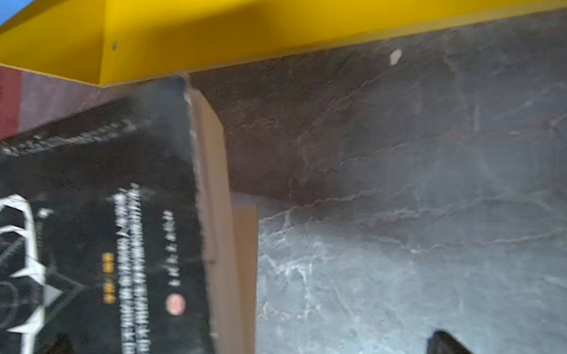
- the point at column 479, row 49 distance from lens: 16.8 cm.
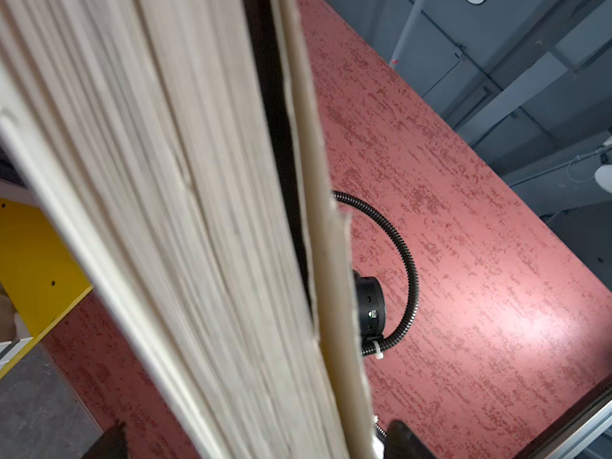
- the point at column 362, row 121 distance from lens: 79.6 cm.
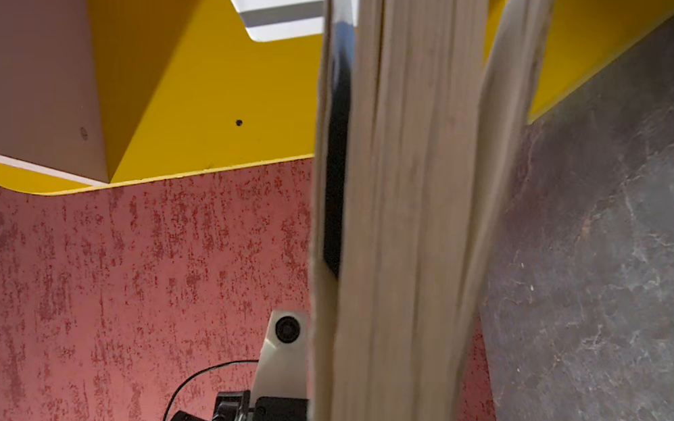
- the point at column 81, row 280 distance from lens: 81.5 cm.
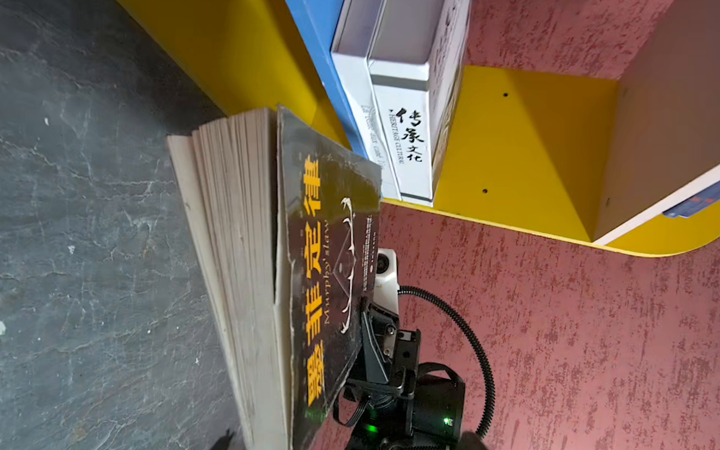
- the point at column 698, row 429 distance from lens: 67.7 cm.
